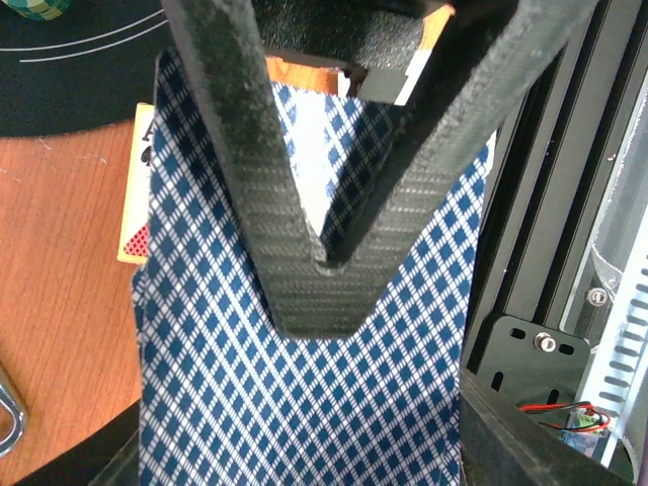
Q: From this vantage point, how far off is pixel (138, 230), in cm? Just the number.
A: 23
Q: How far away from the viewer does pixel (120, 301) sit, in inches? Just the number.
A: 10
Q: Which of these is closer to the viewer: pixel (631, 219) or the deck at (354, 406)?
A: deck at (354, 406)
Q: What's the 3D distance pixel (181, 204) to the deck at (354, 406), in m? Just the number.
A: 0.05
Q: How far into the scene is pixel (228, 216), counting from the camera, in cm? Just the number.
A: 6
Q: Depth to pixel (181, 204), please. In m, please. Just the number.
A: 0.06
